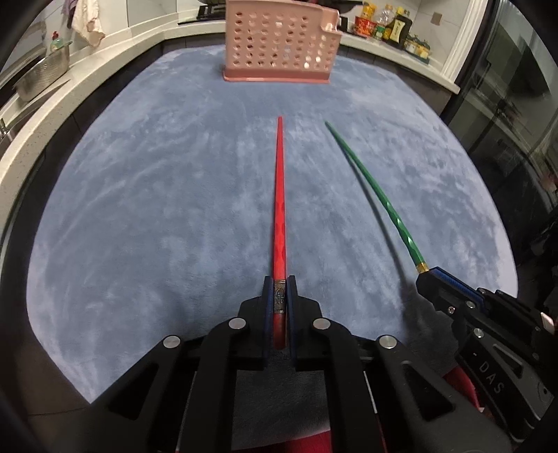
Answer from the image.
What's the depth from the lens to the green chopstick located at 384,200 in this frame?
around 175 mm
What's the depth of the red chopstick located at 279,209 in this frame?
around 164 mm
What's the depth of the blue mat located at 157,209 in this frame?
around 159 mm
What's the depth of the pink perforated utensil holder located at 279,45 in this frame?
around 235 mm
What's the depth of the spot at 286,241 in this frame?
around 161 mm
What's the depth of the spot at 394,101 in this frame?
around 332 mm
